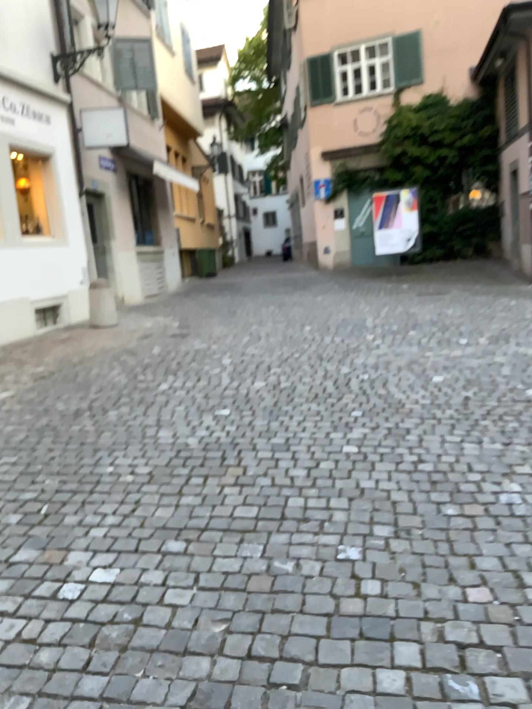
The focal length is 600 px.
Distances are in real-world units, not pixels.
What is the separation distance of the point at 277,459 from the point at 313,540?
0.85m

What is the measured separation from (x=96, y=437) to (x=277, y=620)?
2.09 m

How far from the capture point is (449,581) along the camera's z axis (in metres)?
2.14

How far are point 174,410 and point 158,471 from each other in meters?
1.03

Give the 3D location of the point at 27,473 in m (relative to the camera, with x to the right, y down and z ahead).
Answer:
(-1.29, 0.69, 3.24)

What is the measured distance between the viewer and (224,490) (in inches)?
115

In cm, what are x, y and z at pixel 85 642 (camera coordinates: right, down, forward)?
(-57, 95, 191)

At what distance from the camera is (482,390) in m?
4.31

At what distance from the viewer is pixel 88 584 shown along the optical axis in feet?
7.27

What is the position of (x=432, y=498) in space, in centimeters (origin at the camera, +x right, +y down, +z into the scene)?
(78, 70, 277)

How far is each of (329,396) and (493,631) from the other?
254 cm

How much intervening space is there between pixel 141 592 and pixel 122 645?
263 millimetres

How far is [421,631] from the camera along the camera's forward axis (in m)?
1.88

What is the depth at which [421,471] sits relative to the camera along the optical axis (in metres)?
3.06

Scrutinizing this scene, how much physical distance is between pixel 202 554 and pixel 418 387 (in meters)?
2.55

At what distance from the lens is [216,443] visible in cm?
354

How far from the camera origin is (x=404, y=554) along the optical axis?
91.4 inches

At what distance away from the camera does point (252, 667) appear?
1.77 meters
